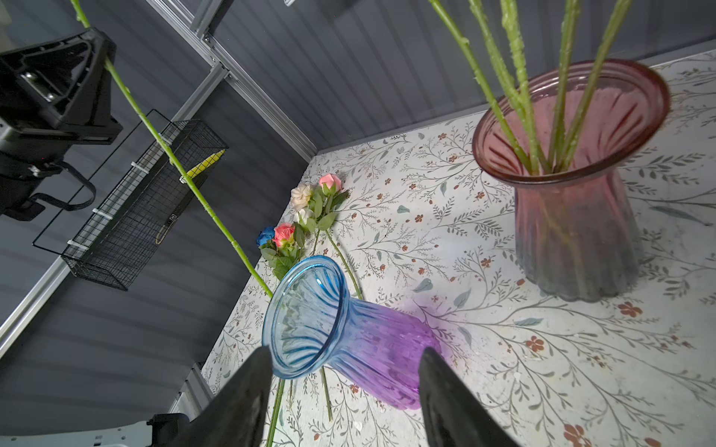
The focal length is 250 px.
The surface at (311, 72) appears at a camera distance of 667 mm.
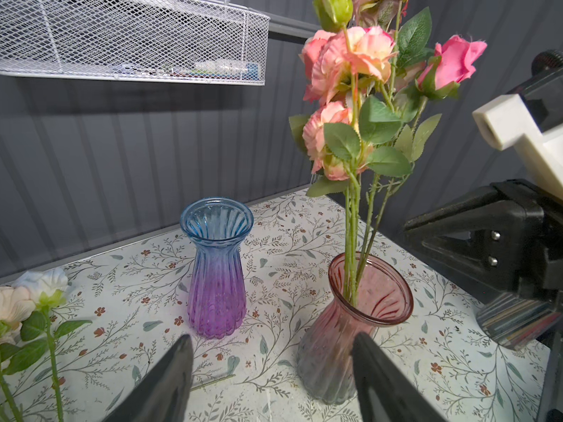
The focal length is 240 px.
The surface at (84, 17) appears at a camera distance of 326 mm.
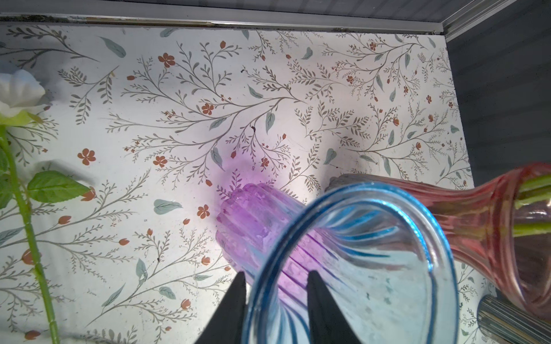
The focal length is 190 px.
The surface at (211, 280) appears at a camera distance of 258 mm.
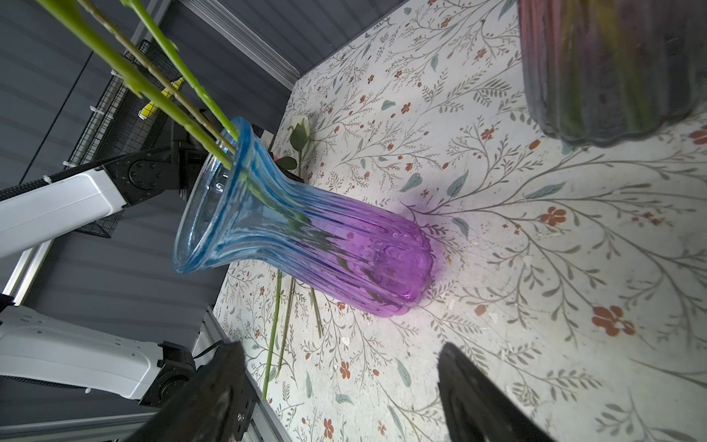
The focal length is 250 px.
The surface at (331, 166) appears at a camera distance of 480 mm.
